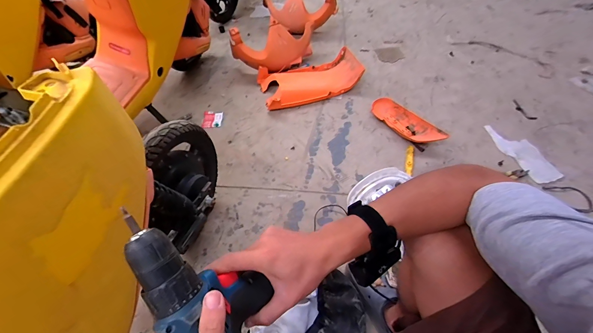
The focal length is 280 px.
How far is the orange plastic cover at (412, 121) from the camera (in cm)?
111.7
